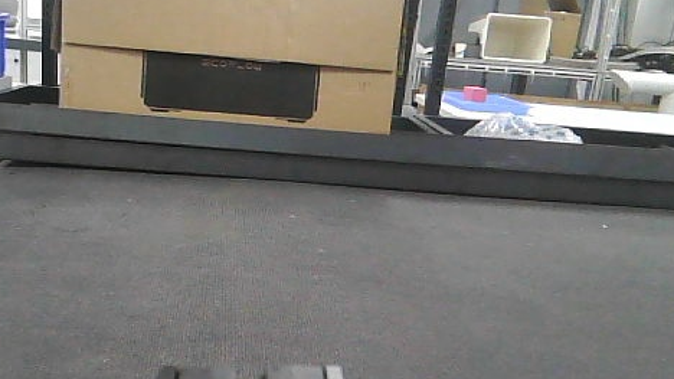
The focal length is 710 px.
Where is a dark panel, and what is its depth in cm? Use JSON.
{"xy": [229, 85], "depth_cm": 94.6}
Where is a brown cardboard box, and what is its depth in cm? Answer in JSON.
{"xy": [225, 5], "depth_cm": 92.2}
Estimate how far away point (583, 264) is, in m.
0.74
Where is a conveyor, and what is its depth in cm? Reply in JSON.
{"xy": [225, 258], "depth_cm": 66.9}
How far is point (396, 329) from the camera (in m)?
0.55
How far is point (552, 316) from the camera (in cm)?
59.9
